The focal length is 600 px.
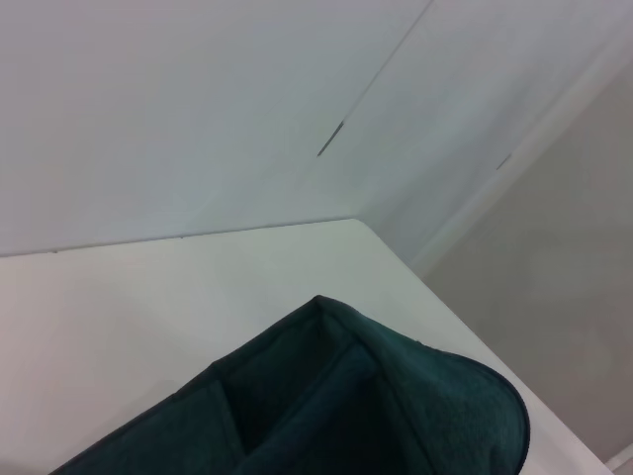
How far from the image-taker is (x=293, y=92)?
486 millimetres

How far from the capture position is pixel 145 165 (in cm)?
43.1

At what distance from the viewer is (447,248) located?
1.544 meters

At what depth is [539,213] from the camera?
147.1cm

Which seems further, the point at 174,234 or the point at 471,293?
the point at 471,293

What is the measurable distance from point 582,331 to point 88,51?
142.8 centimetres

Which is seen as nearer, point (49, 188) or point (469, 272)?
point (49, 188)

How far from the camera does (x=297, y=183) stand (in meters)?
0.628

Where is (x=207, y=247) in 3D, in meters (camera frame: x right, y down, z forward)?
(-0.097, 0.007, 0.567)

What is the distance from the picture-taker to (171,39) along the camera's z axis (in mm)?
354

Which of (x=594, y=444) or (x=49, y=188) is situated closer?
(x=49, y=188)

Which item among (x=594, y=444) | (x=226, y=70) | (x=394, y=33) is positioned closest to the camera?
(x=226, y=70)

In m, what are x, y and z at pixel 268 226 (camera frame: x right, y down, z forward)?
(-0.046, -0.016, 0.667)

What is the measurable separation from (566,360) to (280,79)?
1300mm

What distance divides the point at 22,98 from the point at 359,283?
46.7 centimetres

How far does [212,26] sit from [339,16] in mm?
119

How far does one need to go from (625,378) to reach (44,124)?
1.489 metres

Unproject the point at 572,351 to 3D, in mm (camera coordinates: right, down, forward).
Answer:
(642, 274, 1493)

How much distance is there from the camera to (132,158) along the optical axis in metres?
0.414

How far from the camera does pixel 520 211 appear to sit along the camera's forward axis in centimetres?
148.9

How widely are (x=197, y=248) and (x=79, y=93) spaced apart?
235 mm

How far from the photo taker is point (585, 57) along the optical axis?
1001 mm

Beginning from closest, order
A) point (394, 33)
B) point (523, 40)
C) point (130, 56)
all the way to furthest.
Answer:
point (130, 56)
point (394, 33)
point (523, 40)
